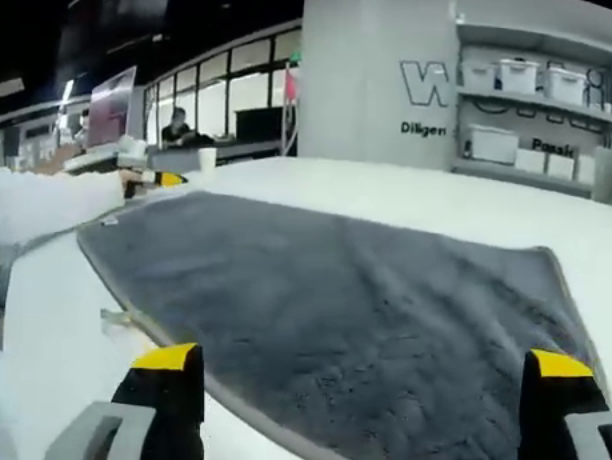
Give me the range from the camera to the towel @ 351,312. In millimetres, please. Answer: That's 213 mm.
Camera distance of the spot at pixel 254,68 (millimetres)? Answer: The camera is 3992 mm from the spot at pixel 254,68.
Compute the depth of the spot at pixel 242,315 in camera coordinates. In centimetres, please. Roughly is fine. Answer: The spot at pixel 242,315 sits about 22 cm away.
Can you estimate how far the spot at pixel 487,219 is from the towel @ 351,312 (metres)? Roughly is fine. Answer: Somewhere around 0.37 m.
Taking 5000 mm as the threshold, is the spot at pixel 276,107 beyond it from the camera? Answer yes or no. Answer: no
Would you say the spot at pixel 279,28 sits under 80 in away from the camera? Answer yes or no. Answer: no
